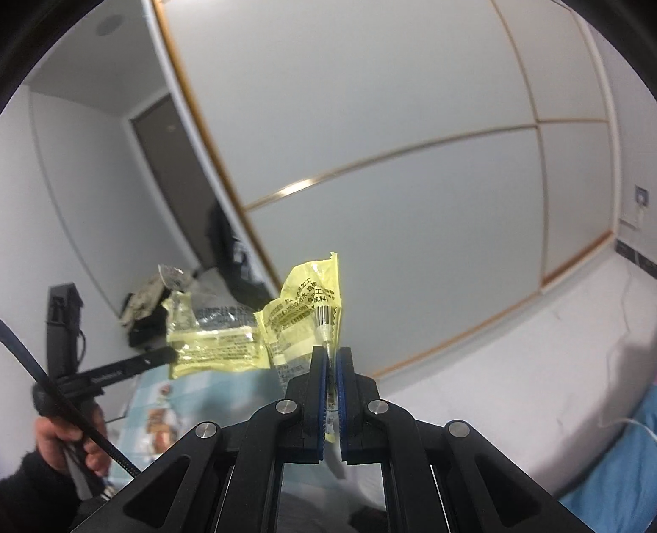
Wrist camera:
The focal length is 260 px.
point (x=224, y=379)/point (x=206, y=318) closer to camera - Point (x=206, y=318).
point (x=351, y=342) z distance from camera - 61.8 cm.
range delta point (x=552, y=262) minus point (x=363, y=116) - 23.0 cm.
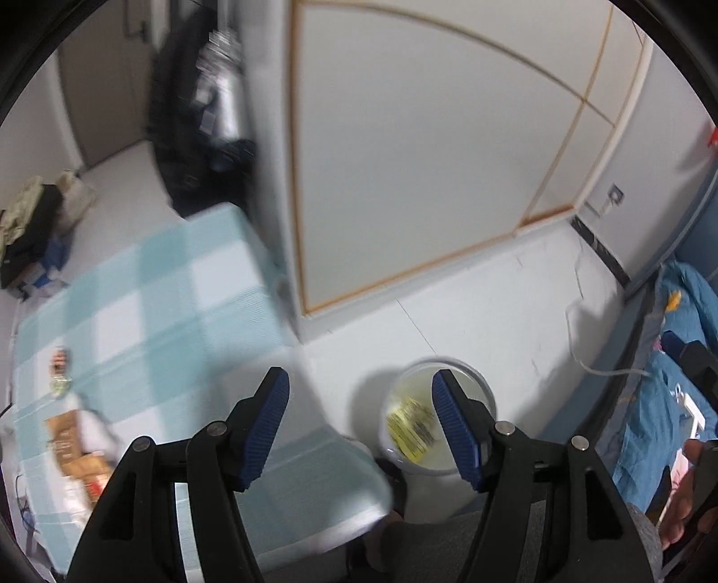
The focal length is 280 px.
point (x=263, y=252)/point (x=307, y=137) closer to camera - Point (x=307, y=137).
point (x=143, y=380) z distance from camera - 19.4 cm.
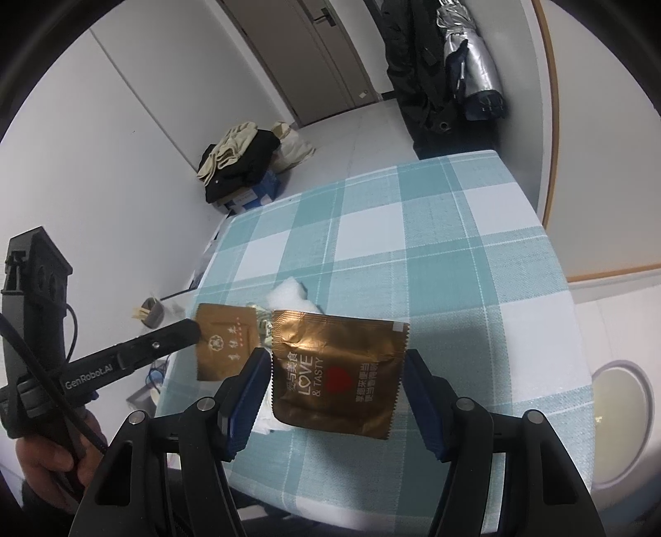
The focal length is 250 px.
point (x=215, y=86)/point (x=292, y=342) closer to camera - Point (x=292, y=342).
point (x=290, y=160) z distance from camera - 146.5 cm.
